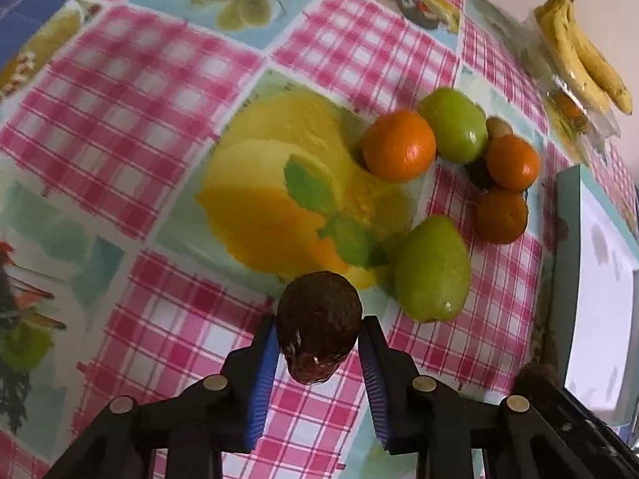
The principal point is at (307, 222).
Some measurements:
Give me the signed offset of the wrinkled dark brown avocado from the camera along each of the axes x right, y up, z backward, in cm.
[0.2, -2.2, -10.4]
